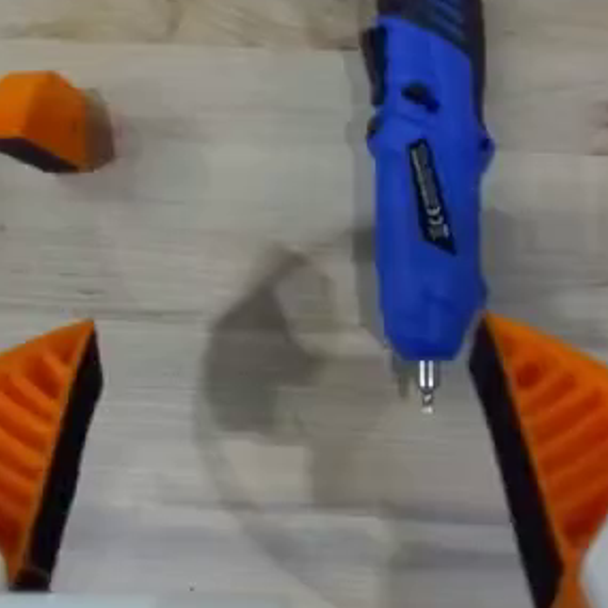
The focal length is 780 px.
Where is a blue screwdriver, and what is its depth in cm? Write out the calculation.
Location: (423, 43)
Opposite edges: (376, 174), (487, 166)
Apparent size = √((487 − 376)² + (174 − 166)²) = 111 px
Actual size ≈ 4.9 cm
Depth = focal length × actual size ÷ apparent size = 780 × 4.9 ÷ 111 = 34.4 cm
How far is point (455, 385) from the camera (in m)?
0.38
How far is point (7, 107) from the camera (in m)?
0.31
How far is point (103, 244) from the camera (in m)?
0.39
